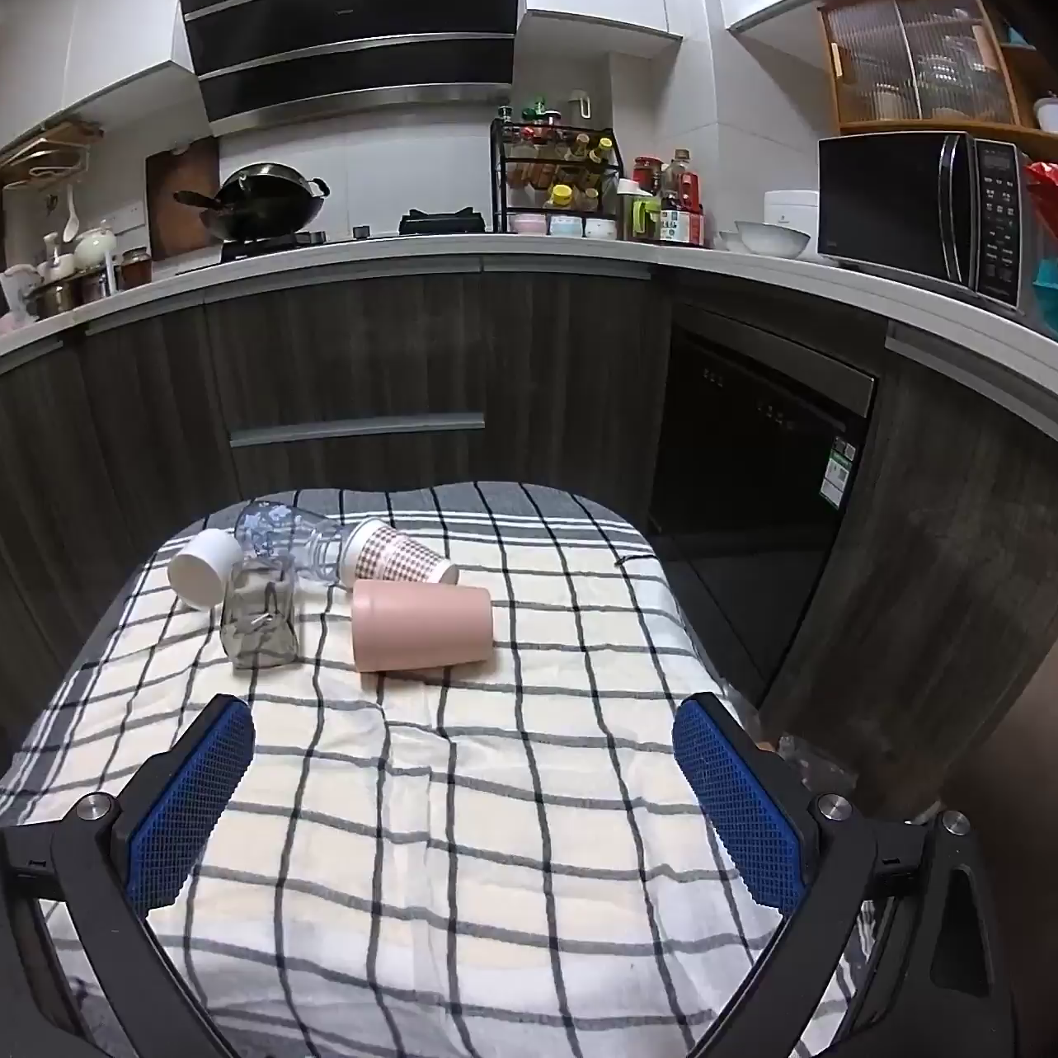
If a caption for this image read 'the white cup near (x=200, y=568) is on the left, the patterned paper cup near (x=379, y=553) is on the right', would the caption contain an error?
no

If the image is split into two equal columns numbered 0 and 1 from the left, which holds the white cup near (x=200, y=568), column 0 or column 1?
column 0

